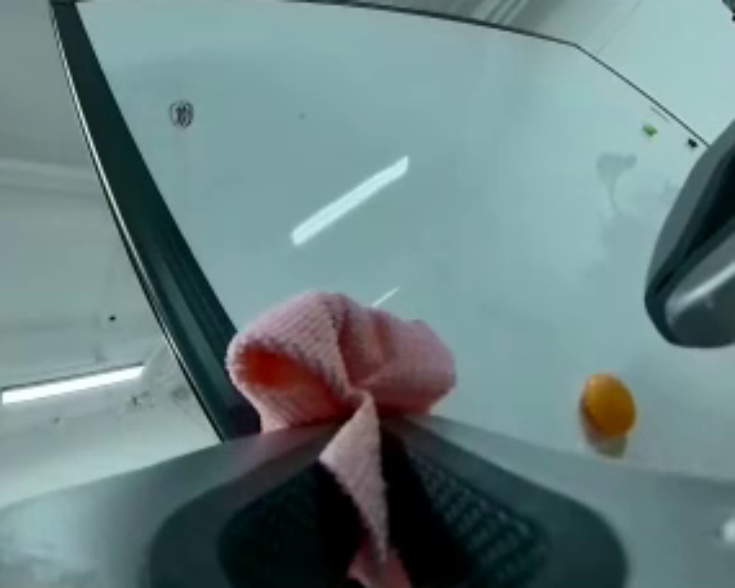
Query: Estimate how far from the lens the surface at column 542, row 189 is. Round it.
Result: 9 in or so.
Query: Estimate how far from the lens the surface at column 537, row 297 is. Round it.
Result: 7 in or so.
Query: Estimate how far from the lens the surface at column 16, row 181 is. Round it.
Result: 68 in or so.
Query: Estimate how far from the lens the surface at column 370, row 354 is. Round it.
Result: 4 in or so.
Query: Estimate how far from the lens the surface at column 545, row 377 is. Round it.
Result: 6 in or so.
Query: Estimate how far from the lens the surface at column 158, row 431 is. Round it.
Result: 161 in or so.
